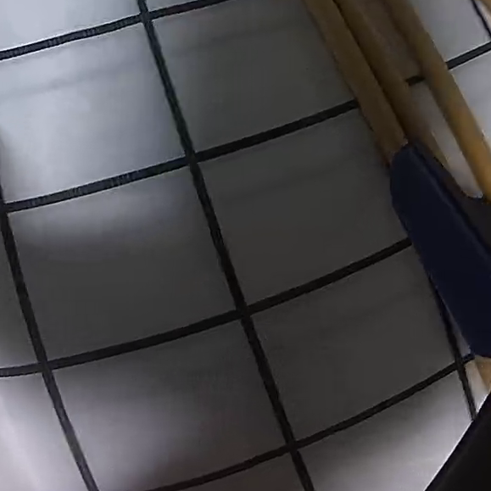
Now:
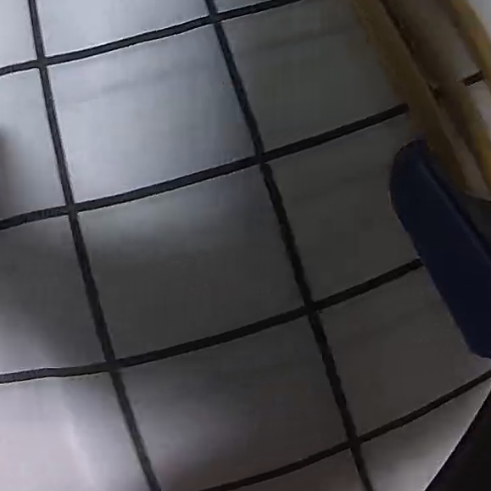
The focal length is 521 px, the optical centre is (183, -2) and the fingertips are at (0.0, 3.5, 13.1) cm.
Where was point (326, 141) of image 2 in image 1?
[264, 141]
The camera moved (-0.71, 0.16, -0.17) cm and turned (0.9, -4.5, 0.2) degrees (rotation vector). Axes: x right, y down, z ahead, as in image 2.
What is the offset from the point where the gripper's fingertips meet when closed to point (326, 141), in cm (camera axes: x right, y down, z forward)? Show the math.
Match in image 1: (264, 141)
Lens distortion: too large to triangulate
Estimated depth ≈ 12.1 cm
Right of the camera ≈ 3.5 cm
Down from the camera ≈ 3.5 cm
From the fingertips = (right, down, depth) - fingertips = (3.5, 3.5, 12.1) - (0.0, 3.5, 13.1) = (3.5, 0.0, -1.0) cm
Is that point where the fingertips would close? maybe
